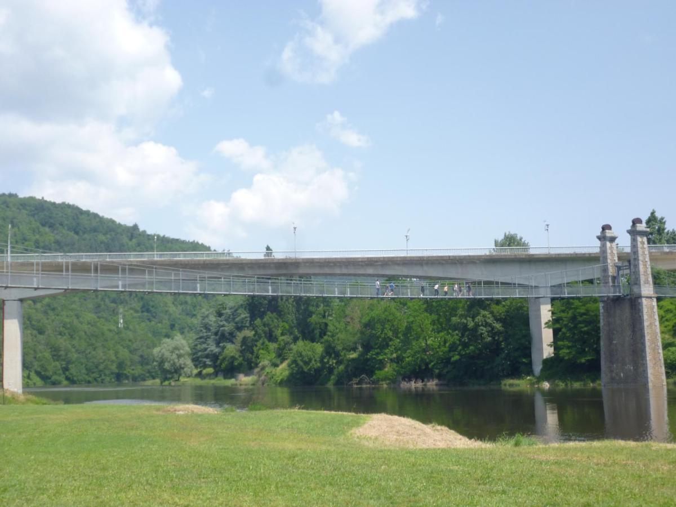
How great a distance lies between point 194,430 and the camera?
22719 millimetres

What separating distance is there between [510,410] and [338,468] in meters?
27.5

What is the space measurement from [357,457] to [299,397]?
4439 cm

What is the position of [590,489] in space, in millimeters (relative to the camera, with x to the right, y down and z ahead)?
(4656, 4344, 13375)

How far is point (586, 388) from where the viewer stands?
57719 mm

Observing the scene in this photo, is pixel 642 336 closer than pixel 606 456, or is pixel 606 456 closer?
pixel 606 456

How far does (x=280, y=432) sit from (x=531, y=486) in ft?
36.8

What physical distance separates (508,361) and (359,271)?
19.1 m

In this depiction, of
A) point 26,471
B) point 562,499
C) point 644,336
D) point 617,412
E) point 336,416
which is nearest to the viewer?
point 562,499

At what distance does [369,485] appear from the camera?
13914mm

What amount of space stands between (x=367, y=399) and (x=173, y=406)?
27823mm

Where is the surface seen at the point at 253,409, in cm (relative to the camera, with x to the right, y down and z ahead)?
(-408, 752, 3494)

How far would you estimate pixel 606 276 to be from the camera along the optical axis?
57156 millimetres

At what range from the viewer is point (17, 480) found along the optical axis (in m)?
14.5

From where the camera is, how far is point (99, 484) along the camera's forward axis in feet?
46.3

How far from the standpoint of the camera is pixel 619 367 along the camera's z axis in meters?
56.0

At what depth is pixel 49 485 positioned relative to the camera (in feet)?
46.1

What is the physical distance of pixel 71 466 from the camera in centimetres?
1592

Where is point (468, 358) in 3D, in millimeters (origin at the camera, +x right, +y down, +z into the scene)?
(13352, 10757, 74312)

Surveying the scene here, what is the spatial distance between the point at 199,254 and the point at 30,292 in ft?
44.6

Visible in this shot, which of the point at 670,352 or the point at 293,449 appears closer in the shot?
the point at 293,449

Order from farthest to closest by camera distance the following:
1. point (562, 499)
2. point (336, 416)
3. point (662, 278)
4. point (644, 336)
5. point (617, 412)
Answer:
point (662, 278)
point (644, 336)
point (617, 412)
point (336, 416)
point (562, 499)

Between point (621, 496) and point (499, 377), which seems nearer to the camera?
point (621, 496)
